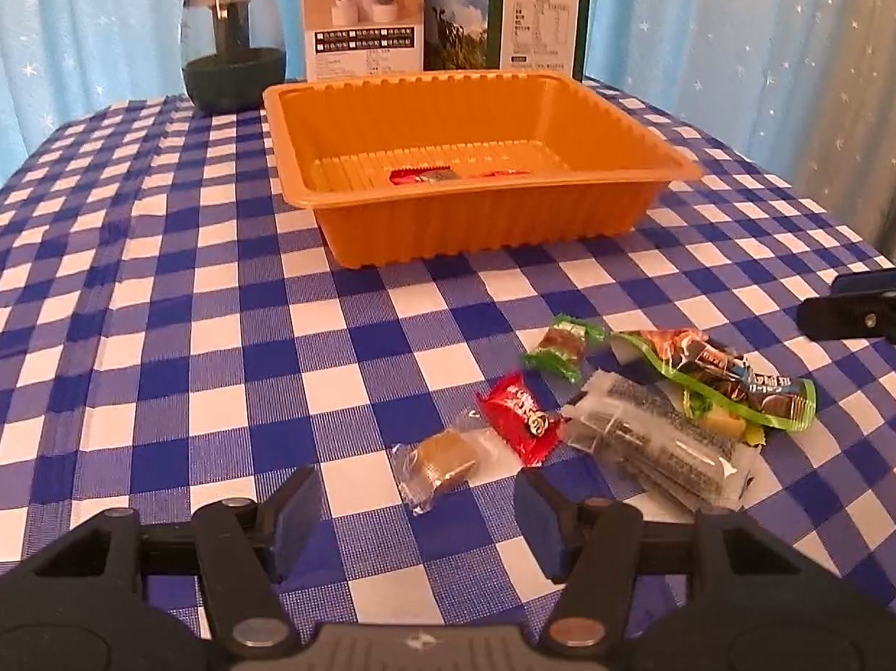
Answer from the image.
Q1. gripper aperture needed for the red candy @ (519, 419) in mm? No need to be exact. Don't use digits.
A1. Twenty-one millimetres.

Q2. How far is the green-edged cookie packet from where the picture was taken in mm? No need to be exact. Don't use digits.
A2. Two hundred thirty-two millimetres.

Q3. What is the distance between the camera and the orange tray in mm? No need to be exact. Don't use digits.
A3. Three hundred twenty-four millimetres.

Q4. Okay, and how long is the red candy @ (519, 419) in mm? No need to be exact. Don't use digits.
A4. Thirty-nine millimetres.

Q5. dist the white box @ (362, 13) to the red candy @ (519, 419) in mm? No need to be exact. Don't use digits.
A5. Four hundred ninety-six millimetres.

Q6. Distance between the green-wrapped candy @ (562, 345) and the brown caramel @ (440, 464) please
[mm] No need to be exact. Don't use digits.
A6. Ninety-two millimetres.

